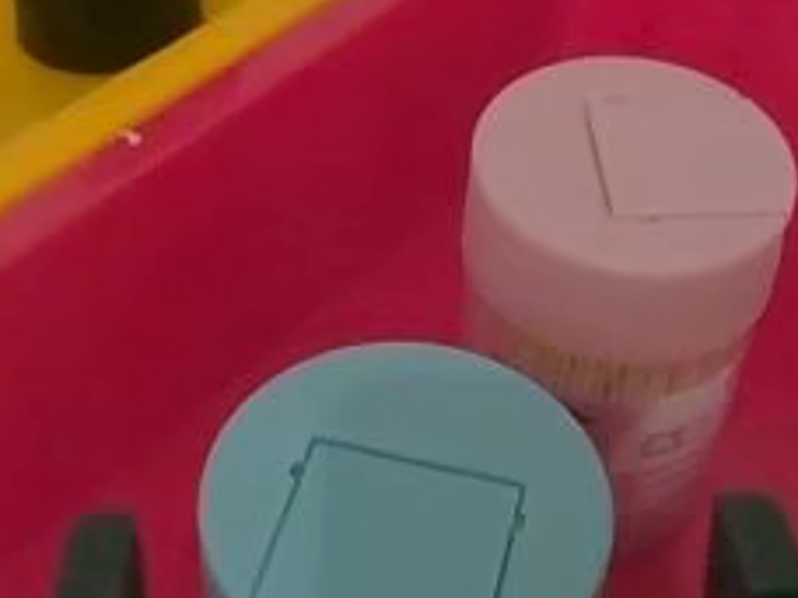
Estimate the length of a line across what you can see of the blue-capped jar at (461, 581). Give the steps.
Actual size ≈ 4.6 cm
Edge pixels: (207, 594), (602, 575)
Apparent size = √((602 - 207)² + (594 - 575)²) = 395 px
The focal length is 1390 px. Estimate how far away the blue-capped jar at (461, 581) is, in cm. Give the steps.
Depth = focal length · actual size / apparent size = 1390 · 4.6 / 395 = 16.2 cm
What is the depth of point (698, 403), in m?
0.223
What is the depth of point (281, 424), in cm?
17.5
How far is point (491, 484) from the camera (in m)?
0.169
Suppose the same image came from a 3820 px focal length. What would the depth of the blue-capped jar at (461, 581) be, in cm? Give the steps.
Depth = focal length · actual size / apparent size = 3820 · 4.6 / 395 = 44.5 cm
